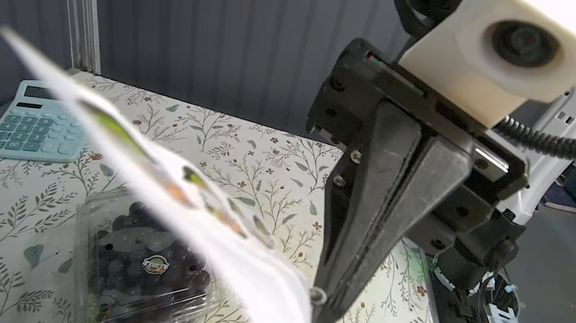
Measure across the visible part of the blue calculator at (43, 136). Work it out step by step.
True span ≈ 13.7 cm
Edges: (5, 112), (77, 158)
Span in pixels = √((77 - 5)² + (158 - 112)²) = 85 px
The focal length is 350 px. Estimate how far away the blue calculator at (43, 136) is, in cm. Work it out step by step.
Depth = focal length · true span / span in pixels = 350 · 13.7 / 85 = 56.4 cm
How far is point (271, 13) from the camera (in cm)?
69.3
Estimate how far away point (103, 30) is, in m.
0.75
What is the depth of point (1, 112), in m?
0.59
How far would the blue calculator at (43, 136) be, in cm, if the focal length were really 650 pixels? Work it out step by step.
Depth = focal length · true span / span in pixels = 650 · 13.7 / 85 = 104.8 cm
